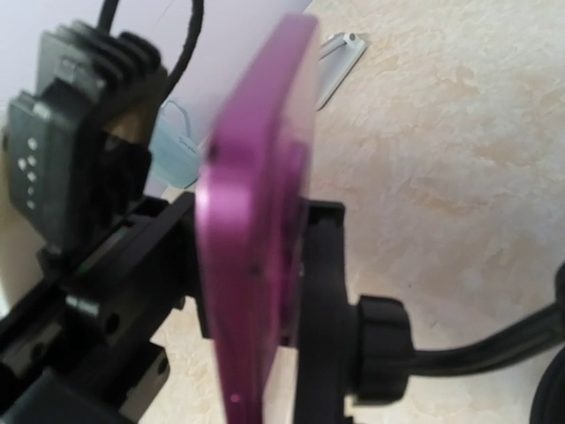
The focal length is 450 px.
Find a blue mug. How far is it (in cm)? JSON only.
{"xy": [175, 165], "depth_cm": 63.4}
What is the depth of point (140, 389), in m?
0.154
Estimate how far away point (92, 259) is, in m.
0.140
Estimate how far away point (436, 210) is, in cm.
31.7
